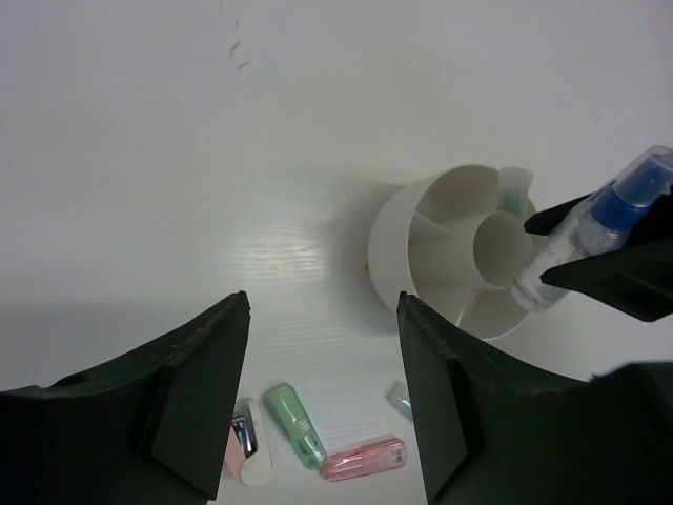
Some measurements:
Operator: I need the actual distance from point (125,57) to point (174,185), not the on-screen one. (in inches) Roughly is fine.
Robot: 4
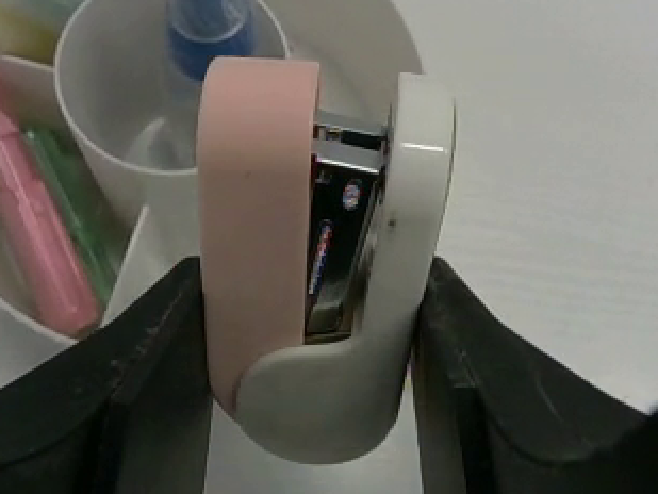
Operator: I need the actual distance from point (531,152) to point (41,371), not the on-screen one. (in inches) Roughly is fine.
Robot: 11
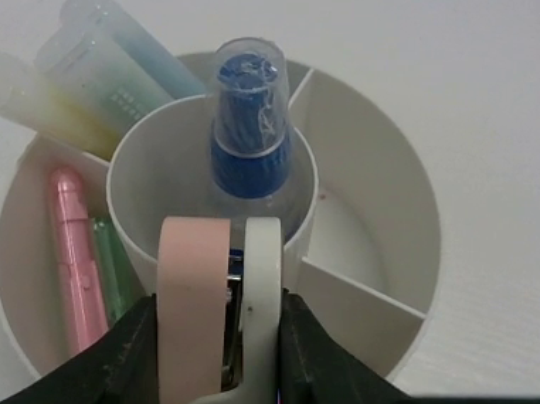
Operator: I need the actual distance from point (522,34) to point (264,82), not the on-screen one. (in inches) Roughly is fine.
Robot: 11
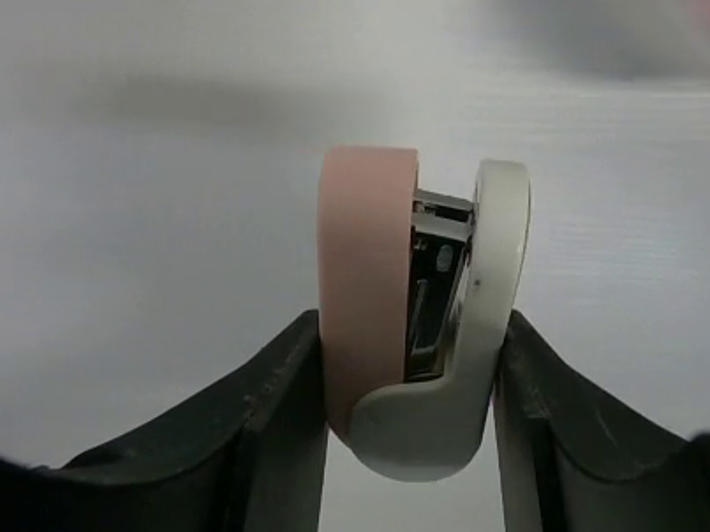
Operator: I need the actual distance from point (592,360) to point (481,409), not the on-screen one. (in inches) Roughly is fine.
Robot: 5
